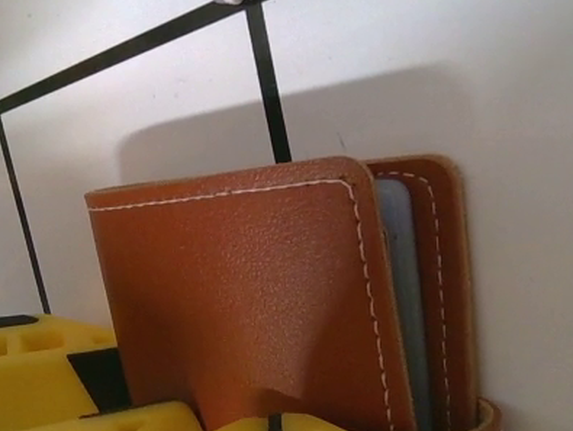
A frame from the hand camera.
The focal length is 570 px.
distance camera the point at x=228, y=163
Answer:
11.8 cm.
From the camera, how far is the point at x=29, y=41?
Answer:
15.0 cm.
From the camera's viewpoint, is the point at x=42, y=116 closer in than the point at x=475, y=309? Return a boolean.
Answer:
False
